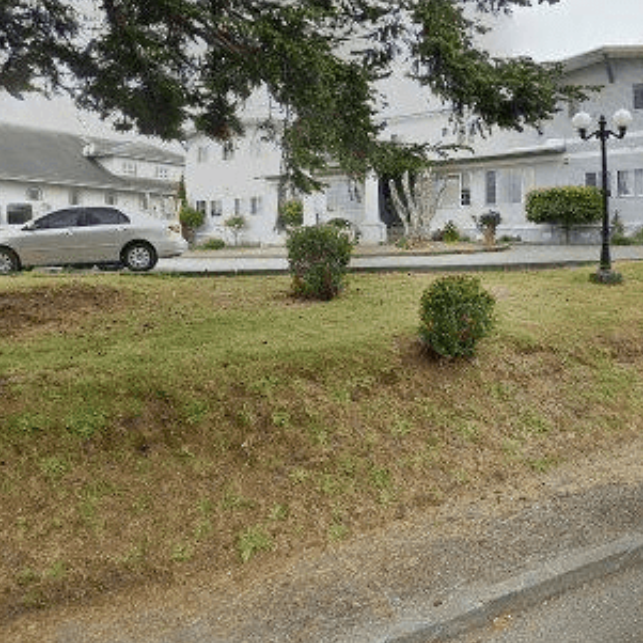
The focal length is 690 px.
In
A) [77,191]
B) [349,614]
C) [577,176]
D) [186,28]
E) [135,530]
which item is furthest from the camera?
[77,191]

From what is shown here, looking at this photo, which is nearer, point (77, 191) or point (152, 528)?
point (152, 528)

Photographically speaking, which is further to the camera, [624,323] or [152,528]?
[624,323]

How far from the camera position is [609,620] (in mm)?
3387

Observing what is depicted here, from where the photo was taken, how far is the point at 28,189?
3872 centimetres

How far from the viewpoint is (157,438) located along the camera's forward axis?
4.87m

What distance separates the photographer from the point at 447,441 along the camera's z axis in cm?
530

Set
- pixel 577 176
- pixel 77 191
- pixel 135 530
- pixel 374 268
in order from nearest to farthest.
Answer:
pixel 135 530, pixel 374 268, pixel 577 176, pixel 77 191

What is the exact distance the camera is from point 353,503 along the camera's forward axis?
15.2ft

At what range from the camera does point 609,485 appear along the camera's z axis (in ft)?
15.7

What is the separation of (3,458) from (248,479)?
1482 mm

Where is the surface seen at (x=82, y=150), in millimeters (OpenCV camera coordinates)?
(-14978, -11128, 45168)

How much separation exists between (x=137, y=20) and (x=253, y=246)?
28.2m

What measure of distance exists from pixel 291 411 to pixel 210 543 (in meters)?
1.24

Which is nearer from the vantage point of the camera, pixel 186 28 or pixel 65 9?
pixel 186 28

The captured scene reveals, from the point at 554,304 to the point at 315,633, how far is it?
5696 millimetres

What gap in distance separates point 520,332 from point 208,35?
4001 mm

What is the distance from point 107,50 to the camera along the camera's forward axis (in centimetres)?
664

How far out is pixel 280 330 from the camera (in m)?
6.74

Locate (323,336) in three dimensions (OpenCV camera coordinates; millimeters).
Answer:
(54, 108, 6441)

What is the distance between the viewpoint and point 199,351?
6.05m

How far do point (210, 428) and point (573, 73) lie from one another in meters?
24.5

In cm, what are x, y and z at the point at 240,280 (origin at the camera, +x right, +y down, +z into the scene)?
(-117, -67, 1063)
